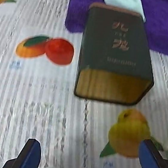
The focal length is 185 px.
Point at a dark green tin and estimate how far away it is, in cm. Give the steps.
Pixel: (114, 55)
Edge pixels: (80, 49), (151, 60)
Apparent size = sqrt((151 - 80)**2 + (60 - 49)**2) = 72 px
Actual size ~ 7.9 cm
Distance = focal length * actual size / apparent size = 185 * 7.9 / 72 = 20.3 cm
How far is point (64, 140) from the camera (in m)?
0.196
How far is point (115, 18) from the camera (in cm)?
22.0
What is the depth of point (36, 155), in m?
0.107
